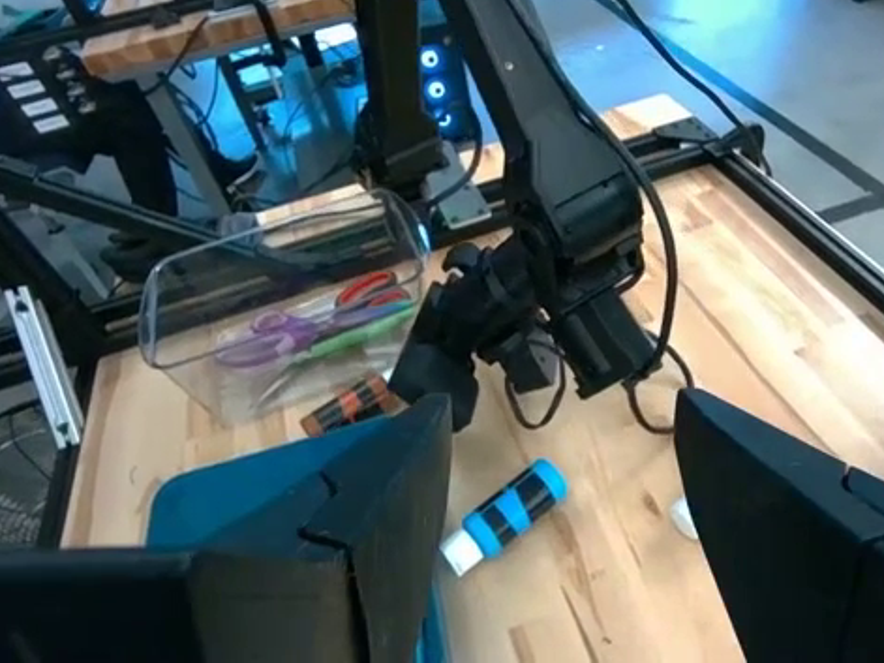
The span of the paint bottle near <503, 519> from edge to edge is 33mm.
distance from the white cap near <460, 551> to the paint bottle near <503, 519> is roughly 36mm
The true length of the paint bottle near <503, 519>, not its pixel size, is 98mm.
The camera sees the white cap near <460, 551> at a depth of 419mm.
